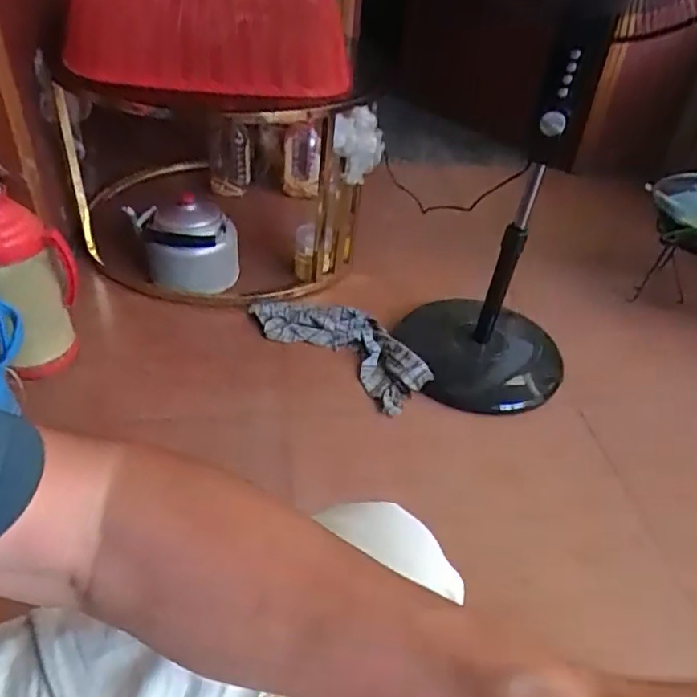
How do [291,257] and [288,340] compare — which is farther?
[291,257]

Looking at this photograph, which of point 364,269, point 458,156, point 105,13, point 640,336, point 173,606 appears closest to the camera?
point 173,606

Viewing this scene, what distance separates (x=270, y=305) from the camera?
4.374ft

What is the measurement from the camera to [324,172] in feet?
4.163

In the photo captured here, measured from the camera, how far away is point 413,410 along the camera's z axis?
118.8cm

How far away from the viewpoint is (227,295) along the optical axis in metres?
1.345

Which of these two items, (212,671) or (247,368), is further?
(247,368)

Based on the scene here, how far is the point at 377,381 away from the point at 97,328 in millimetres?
658

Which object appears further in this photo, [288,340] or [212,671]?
[288,340]

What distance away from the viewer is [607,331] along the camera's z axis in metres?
1.347

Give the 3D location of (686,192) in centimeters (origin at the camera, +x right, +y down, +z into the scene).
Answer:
(83.9, -38.8, 150.6)

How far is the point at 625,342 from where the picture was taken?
1.323 meters

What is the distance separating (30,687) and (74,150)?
1.164 m

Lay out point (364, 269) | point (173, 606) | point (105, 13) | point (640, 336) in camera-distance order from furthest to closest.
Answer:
point (364, 269), point (640, 336), point (105, 13), point (173, 606)

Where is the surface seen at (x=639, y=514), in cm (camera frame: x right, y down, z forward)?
(54.1, 30.8, 112.6)

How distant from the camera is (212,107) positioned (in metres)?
1.048

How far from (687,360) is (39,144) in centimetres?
141.1

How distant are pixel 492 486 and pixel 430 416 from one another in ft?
0.598

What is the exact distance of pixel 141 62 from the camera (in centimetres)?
113.1

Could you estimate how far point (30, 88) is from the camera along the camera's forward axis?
1.137 m

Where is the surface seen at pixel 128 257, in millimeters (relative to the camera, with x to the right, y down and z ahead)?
(-504, -208, 1384)

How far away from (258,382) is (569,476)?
0.646 meters

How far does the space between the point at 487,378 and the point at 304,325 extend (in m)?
0.422
